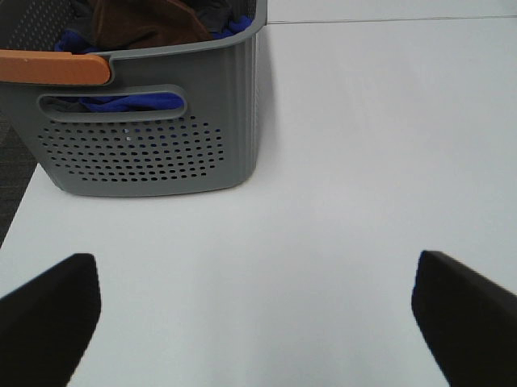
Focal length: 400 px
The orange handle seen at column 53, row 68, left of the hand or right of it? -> Left
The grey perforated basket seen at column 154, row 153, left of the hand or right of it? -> Left
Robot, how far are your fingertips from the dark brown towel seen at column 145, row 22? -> 44cm
